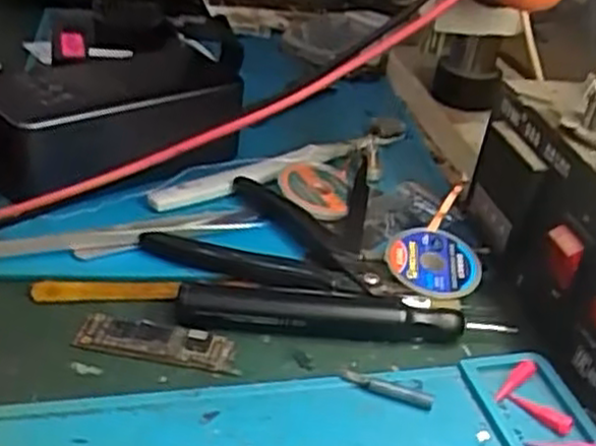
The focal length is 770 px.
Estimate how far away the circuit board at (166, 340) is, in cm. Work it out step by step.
Edge pixels: (79, 328), (234, 357)
Real size parallel to the image plane ≈ 6.4 cm
Apparent size = √((234 - 79)² + (357 - 328)²) = 158 px
Distance = focal length × real size / apparent size = 770 × 6.4 / 158 = 31.2 cm
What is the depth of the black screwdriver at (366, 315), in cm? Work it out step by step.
Edge pixels: (175, 302), (517, 328)
Real size parallel to the image plane ≈ 14.8 cm
Apparent size = √((517 - 175)² + (328 - 302)²) = 343 px
Distance = focal length × real size / apparent size = 770 × 14.8 / 343 = 33.2 cm
